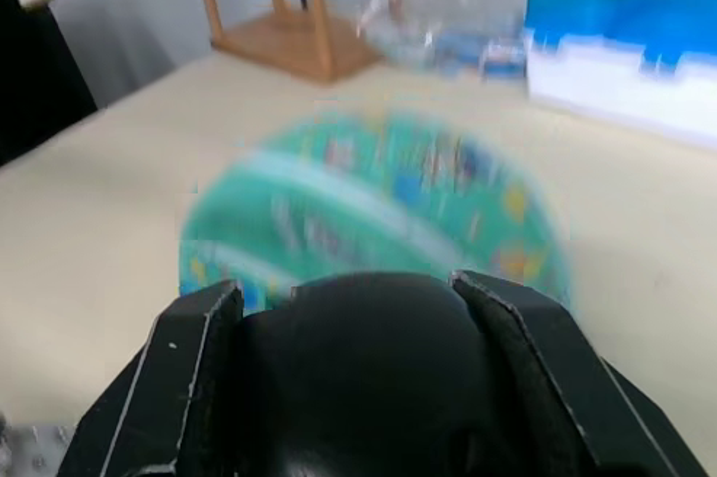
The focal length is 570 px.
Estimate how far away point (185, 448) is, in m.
0.06
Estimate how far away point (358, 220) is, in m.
0.21
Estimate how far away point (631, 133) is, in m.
0.45
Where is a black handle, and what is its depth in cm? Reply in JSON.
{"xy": [357, 418], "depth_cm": 6.6}
